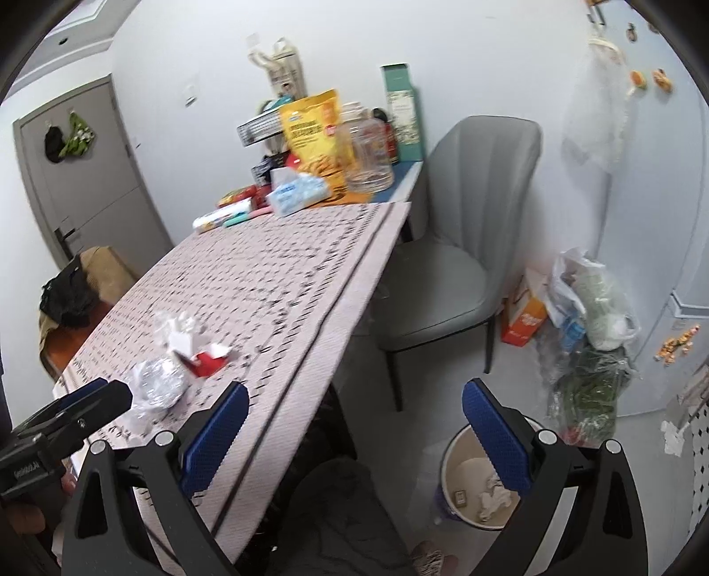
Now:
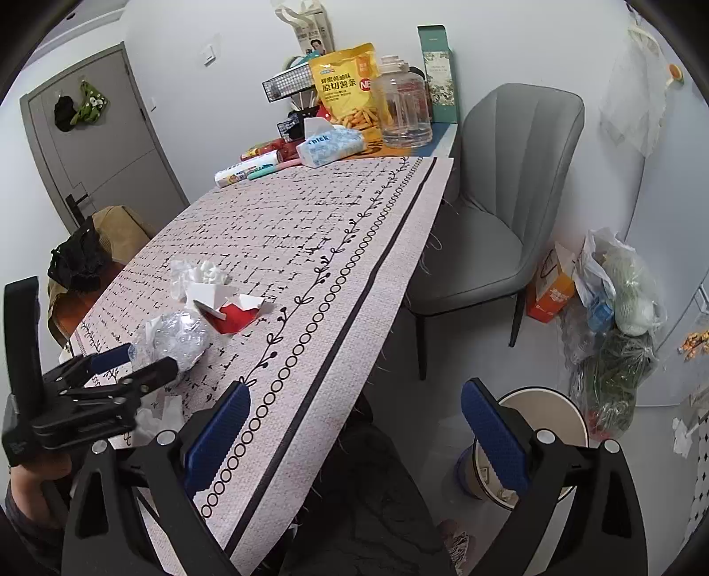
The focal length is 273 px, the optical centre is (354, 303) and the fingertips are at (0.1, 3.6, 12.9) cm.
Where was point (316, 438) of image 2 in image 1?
[272, 462]
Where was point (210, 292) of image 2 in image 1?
[187, 341]
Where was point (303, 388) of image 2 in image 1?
[262, 422]
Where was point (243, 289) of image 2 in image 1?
[215, 338]
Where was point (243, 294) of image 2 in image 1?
[214, 343]
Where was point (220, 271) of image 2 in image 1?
[196, 321]
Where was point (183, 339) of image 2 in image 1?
[166, 381]
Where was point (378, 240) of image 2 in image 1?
[329, 293]
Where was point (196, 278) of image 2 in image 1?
[176, 327]
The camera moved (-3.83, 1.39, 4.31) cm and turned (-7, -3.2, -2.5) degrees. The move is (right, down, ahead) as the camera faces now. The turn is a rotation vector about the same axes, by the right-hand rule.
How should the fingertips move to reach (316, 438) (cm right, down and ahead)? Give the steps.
Same point in image 1: (272, 462)
Lens distortion: too large to triangulate
Depth by eye ≈ 17.2 cm
Right of the camera ≈ -2.6 cm
Down from the camera ≈ 9.4 cm
From the fingertips = (right, down, depth) - fingertips = (-2.6, 9.4, 17.2) - (0.1, 3.6, 12.9) = (-2.7, 5.8, 4.3) cm
Between the fingers? no
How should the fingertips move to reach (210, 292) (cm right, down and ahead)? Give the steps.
Same point in image 1: (187, 341)
Lens distortion: too large to triangulate
Depth by eye ≈ 27.2 cm
Right of the camera ≈ -16.0 cm
Down from the camera ≈ -1.2 cm
From the fingertips = (right, down, depth) - fingertips = (-16.0, -1.2, 27.2) - (0.1, 3.6, 12.9) = (-16.1, -4.8, 14.3) cm
Between the fingers? no
